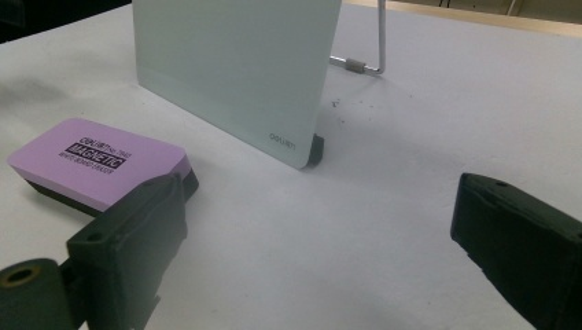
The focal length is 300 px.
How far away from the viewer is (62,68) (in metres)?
0.345

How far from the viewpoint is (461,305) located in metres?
0.129

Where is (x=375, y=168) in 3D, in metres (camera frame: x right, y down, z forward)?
(0.055, 0.002, 0.194)

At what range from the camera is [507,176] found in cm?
18.3

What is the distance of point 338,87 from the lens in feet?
0.891

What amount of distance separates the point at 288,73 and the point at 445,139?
12.2 cm

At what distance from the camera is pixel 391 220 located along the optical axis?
0.538 feet

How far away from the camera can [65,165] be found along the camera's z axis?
0.173 m

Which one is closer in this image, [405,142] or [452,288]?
[452,288]

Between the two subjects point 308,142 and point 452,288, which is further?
point 308,142

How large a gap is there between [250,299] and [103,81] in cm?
28.9

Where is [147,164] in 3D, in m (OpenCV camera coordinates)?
(-0.081, 0.000, 0.168)

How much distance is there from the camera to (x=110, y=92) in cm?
29.3

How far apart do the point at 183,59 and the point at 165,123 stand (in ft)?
0.176

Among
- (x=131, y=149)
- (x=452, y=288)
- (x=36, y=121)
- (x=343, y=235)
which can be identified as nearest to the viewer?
(x=452, y=288)

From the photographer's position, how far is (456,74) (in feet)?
0.903

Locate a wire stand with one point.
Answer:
(382, 47)

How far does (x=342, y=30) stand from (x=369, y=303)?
1.091ft
